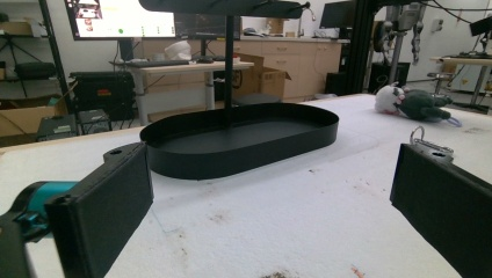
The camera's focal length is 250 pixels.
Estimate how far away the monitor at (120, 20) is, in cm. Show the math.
Physical size ~ 58.2 cm
Edge pixels: (69, 20), (173, 20)
Apparent size = 173 - 69 = 104 px
Depth = focal length * physical size / apparent size = 250 * 58.2 / 104 = 139.9 cm
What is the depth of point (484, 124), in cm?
46.3
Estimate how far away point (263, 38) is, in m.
2.80
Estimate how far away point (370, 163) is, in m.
0.30
